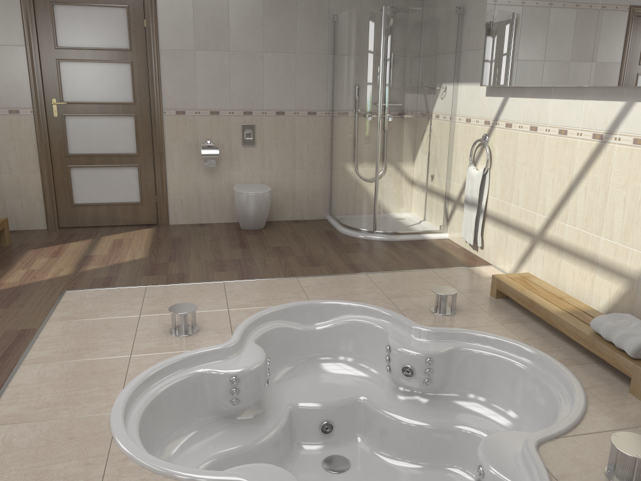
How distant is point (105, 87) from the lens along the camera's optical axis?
15.9 ft

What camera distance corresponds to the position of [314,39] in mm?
5103

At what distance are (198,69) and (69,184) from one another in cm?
154

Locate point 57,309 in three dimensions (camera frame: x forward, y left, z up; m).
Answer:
(3.25, 1.54, -0.40)

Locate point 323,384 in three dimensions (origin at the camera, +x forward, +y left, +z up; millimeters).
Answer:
(3237, -20, -838)

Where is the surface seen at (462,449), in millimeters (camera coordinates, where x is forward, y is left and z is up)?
(2863, -731, -1080)

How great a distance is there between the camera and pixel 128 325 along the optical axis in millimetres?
3036

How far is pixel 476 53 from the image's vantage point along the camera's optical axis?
429 cm

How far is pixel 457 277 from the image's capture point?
12.8 feet

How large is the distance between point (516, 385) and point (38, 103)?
4.34m

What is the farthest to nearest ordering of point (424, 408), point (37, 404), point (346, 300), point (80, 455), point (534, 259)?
1. point (534, 259)
2. point (346, 300)
3. point (424, 408)
4. point (37, 404)
5. point (80, 455)

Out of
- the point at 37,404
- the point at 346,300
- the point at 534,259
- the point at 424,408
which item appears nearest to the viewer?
the point at 37,404

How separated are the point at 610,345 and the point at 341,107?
3134 mm

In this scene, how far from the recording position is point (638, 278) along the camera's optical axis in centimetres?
281

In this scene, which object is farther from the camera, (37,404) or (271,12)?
(271,12)

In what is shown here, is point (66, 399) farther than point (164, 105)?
No

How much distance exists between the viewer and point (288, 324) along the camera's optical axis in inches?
130

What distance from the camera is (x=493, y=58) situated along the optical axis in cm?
390

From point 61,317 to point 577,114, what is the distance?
125 inches

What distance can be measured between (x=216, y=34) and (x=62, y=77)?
4.47ft

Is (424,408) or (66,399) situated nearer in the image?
(66,399)

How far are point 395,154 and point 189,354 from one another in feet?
8.76

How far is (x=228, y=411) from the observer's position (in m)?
2.76
